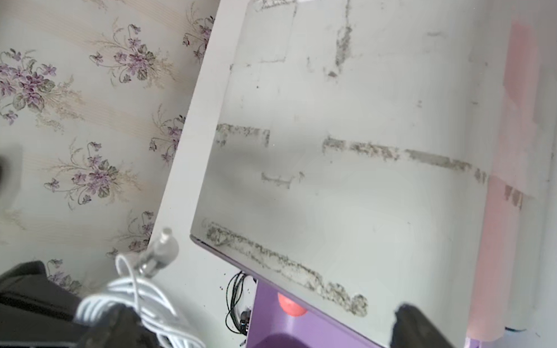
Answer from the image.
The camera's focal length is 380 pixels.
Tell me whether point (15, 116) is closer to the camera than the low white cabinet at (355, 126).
No
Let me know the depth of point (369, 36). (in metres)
0.22 m
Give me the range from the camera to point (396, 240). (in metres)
0.19 m
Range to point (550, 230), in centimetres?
35 cm
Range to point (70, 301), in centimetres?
19 cm
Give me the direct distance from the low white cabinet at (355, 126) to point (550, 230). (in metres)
0.24 m
